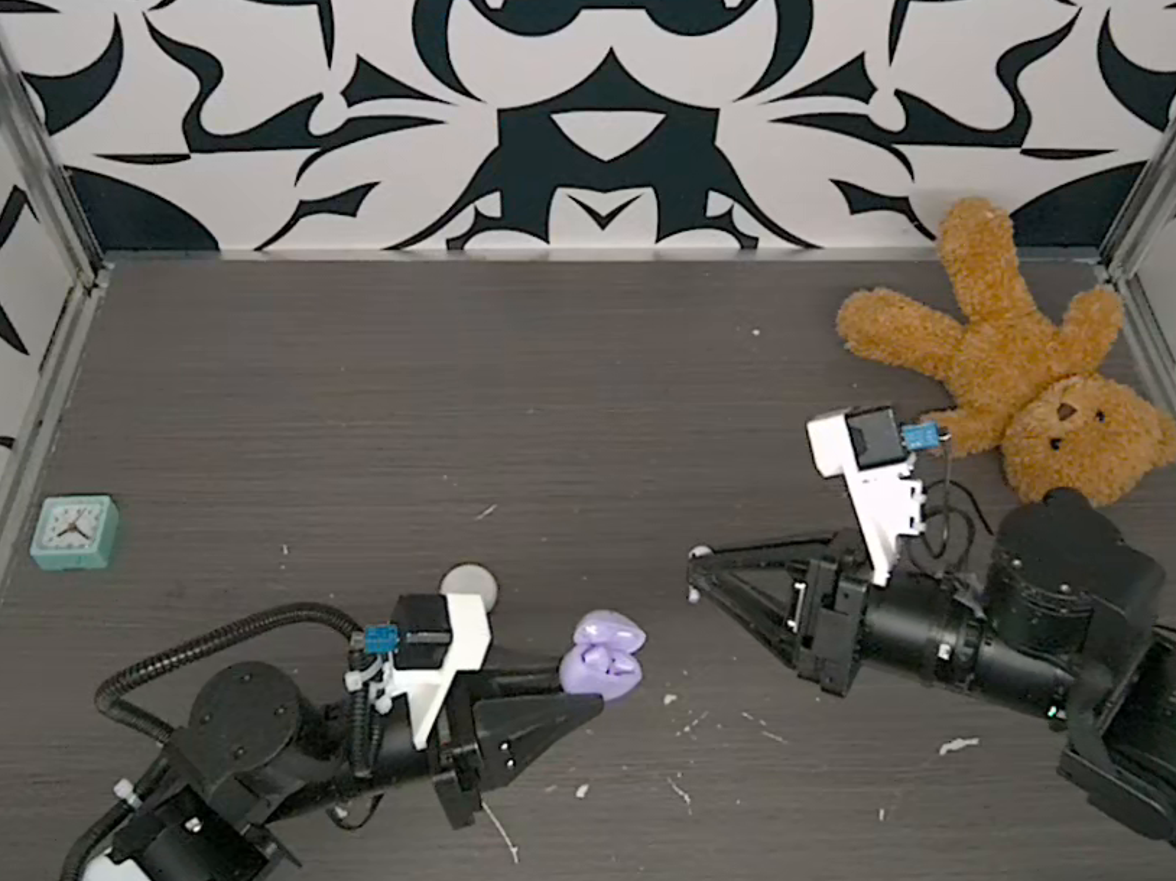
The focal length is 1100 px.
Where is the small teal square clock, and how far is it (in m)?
(80, 530), 0.990 m
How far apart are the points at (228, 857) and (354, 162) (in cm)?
77.4
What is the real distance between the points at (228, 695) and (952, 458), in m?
0.745
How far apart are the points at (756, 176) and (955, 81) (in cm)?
22.4
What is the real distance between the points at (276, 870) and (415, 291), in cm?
74.8
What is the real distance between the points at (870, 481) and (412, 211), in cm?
78.0
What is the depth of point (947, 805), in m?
0.867
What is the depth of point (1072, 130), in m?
1.160
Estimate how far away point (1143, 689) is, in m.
0.524
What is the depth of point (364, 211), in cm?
124.1
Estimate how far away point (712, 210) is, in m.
1.247
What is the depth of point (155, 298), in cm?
124.7
